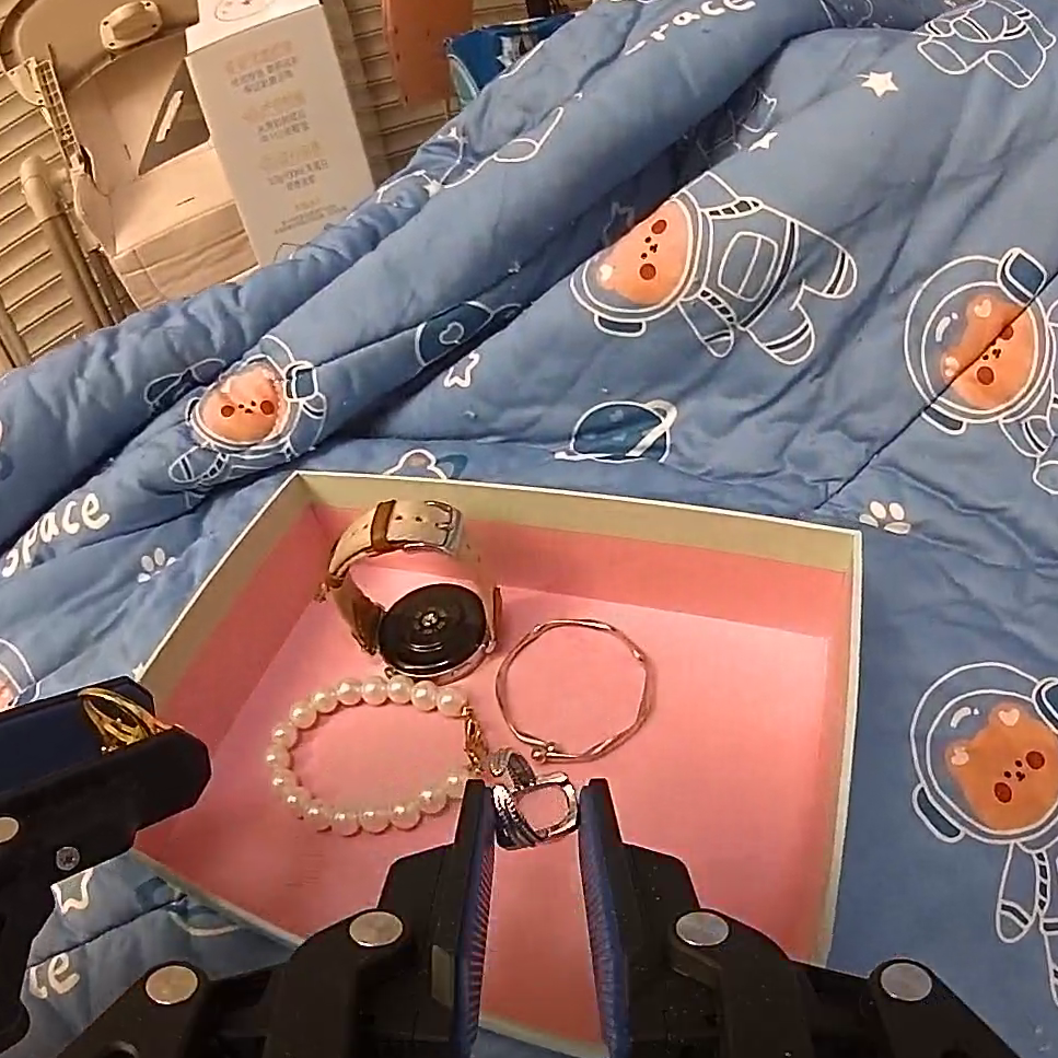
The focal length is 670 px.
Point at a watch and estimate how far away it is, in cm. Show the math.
Position in the image: (439, 627)
Edge pixels: (360, 514), (477, 666)
Size in the image = sqrt((477 - 360)^2 + (666 - 514)^2) = 192 px
Physical size: about 6.3 cm
Depth = focal length * physical size / size in the image = 670 * 6.3 / 192 = 22.0 cm
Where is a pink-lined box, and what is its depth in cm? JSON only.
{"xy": [743, 613], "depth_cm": 21.5}
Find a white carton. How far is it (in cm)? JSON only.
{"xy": [305, 153], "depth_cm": 41.1}
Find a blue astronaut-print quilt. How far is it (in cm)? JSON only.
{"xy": [999, 287], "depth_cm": 18.6}
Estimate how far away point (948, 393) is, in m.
0.218
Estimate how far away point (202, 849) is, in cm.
19.2
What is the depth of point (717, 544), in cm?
19.8
